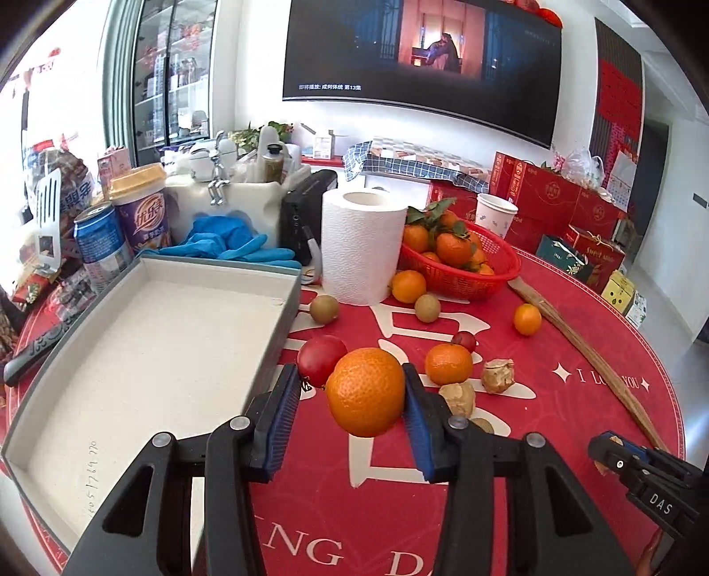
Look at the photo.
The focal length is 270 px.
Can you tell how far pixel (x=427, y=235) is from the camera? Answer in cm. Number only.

28.2

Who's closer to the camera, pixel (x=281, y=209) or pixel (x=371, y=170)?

pixel (x=281, y=209)

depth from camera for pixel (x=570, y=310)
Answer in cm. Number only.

26.3

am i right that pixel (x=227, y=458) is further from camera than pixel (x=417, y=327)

nope

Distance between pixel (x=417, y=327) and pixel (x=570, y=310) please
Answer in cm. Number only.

22.1

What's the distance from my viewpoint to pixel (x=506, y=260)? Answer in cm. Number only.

29.3

